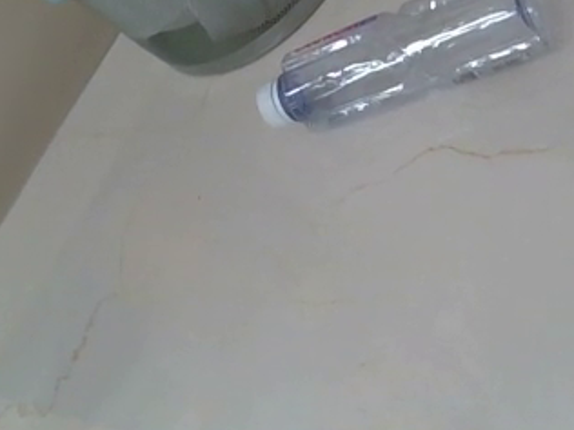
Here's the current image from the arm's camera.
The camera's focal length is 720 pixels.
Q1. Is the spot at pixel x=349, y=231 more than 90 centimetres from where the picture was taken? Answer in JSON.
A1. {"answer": false}

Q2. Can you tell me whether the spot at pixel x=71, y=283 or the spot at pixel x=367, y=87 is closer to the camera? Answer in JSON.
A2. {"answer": "spot at pixel x=367, y=87"}

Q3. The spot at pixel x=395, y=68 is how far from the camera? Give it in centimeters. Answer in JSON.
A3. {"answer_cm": 41.7}

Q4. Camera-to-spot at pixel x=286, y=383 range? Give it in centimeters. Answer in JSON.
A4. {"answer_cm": 40.8}

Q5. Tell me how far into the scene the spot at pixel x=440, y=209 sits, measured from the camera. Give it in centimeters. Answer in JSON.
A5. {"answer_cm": 39.5}

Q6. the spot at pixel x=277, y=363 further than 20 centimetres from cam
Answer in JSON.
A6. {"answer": true}

